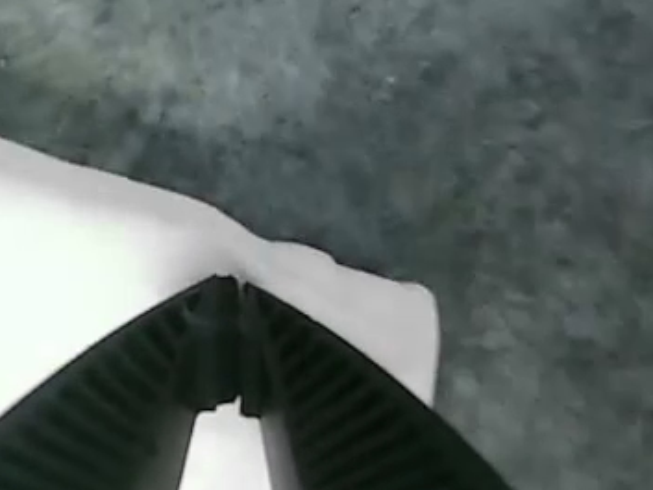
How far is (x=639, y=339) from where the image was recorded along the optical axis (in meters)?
0.154

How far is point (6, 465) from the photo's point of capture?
0.091 meters

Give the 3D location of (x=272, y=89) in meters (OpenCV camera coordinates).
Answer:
(-0.009, -0.026, 0.135)

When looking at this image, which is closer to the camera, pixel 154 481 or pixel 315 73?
pixel 154 481

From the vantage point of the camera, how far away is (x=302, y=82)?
0.444ft

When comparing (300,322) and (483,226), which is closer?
(300,322)

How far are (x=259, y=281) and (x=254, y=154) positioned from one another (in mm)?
21

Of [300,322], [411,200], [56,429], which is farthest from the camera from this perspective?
[411,200]

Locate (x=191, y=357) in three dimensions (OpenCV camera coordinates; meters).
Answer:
(-0.019, 0.016, 0.117)

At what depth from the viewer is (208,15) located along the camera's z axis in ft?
0.430

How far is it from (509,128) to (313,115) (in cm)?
3.3

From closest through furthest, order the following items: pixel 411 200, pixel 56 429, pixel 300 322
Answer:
pixel 56 429 < pixel 300 322 < pixel 411 200

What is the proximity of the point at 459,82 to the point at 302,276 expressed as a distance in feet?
0.137

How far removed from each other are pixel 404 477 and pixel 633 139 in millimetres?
78

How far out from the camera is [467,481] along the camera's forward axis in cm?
9.3

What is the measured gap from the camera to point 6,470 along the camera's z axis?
90mm

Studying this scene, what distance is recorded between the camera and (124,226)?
0.453 ft

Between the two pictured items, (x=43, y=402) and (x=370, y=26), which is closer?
(x=43, y=402)

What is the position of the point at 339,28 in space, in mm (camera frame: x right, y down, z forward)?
(2, -35, 133)

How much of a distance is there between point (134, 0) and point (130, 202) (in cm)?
3.3

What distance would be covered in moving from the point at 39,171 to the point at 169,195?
2.1cm

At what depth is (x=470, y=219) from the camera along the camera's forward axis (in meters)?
0.144

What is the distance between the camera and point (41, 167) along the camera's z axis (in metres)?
0.135
